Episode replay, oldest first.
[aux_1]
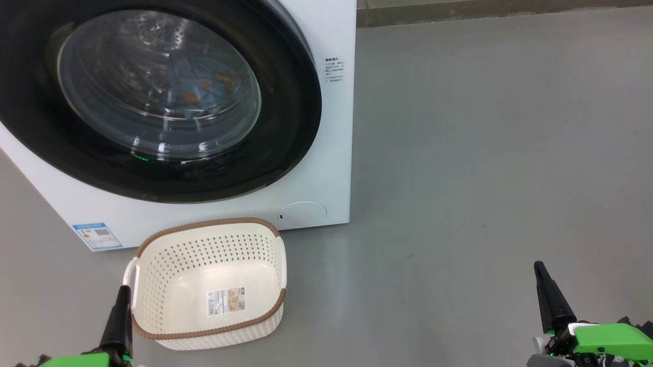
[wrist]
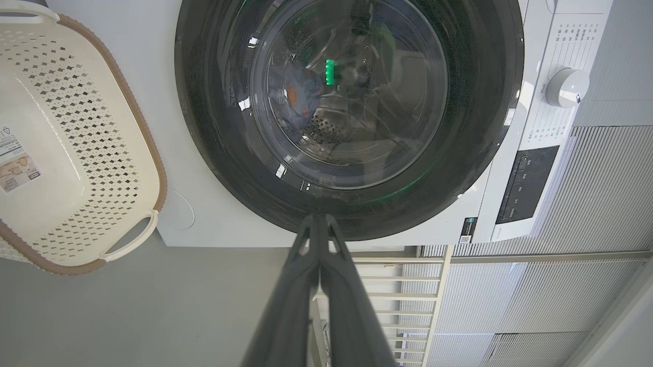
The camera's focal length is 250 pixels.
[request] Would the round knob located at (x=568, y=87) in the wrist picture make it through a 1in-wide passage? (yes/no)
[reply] no
